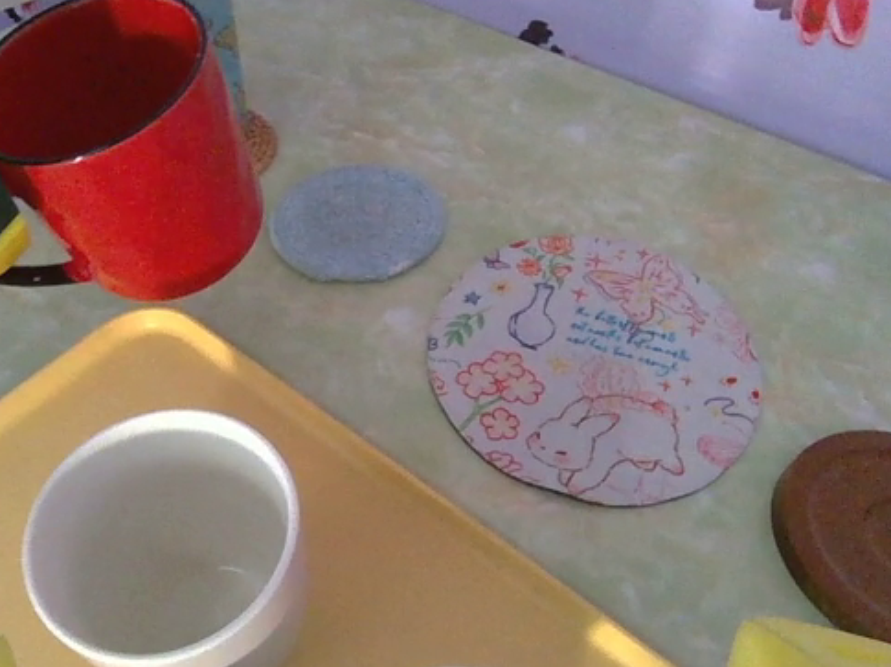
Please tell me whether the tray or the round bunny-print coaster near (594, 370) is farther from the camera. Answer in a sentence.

Given the tray and the round bunny-print coaster near (594, 370), the farther one from the lens is the round bunny-print coaster.

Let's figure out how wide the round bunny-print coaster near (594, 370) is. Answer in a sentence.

The real-world width of the round bunny-print coaster near (594, 370) is close to 17.1 cm.

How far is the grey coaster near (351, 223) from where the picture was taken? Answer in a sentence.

In this image, the depth of the grey coaster near (351, 223) is roughly 44.1 cm.

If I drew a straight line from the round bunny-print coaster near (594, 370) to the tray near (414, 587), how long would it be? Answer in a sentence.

Measured in 3D, the distance from the round bunny-print coaster near (594, 370) to the tray near (414, 587) is 15.3 cm.

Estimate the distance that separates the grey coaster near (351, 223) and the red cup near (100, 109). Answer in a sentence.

In the real scene, the grey coaster near (351, 223) and the red cup near (100, 109) are separated by 18.3 cm, point to point.

